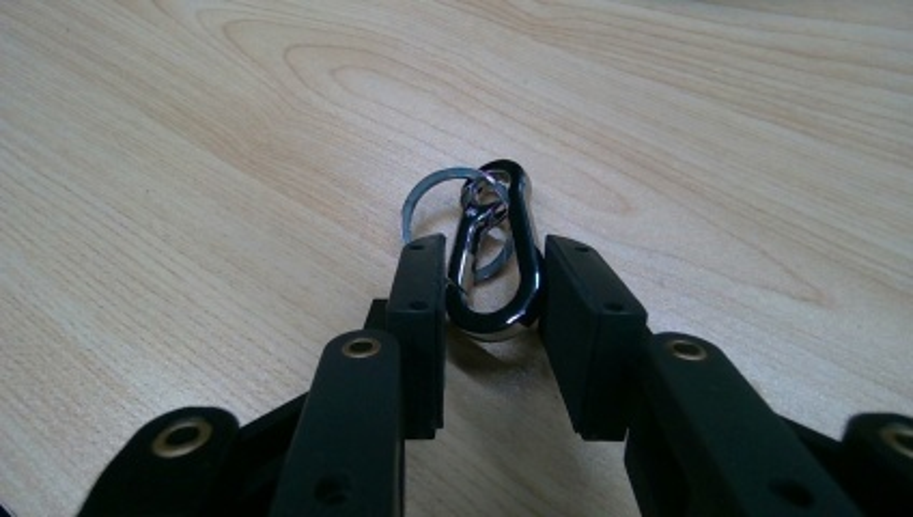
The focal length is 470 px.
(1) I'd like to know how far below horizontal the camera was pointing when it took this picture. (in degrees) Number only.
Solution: 62
